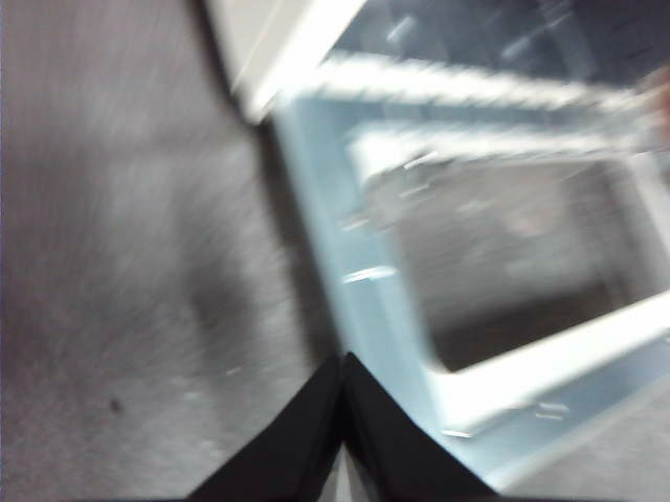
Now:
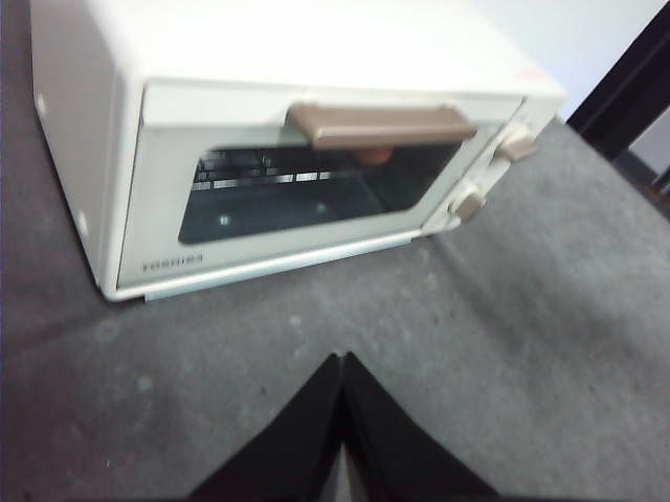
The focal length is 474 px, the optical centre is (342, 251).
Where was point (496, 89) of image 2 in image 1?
out of view
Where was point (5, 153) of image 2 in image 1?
out of view
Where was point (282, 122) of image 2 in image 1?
out of view
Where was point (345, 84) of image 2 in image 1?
out of view
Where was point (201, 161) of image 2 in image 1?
out of view
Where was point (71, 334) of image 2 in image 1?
[185, 159]
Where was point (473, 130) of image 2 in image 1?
out of view
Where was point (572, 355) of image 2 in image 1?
out of view
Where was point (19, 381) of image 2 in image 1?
[107, 218]
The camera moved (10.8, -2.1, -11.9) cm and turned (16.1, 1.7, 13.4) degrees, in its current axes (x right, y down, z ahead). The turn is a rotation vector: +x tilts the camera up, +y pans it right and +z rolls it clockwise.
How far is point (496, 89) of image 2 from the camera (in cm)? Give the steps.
In image 1: out of view, so can't triangulate
Depth by eye ≈ 34.5 cm
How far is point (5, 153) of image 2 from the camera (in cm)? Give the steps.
In image 1: out of view, so can't triangulate
Depth by eye ≈ 39.0 cm
